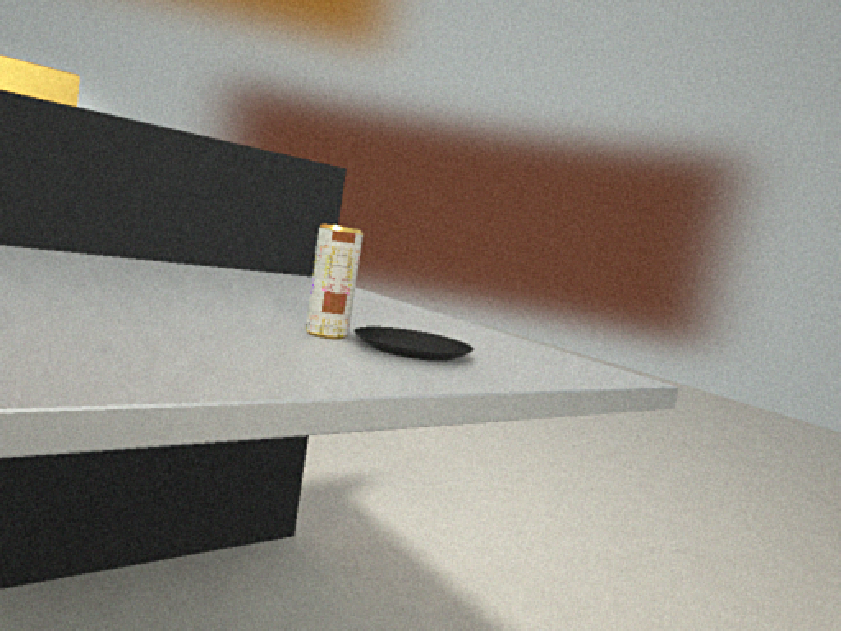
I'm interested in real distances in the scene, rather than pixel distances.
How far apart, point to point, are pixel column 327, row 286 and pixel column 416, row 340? Approx. 14.6 centimeters
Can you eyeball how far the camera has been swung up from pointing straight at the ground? Approx. 83 deg
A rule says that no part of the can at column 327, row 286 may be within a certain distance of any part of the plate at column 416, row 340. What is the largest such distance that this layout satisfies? Approx. 0.8 centimeters
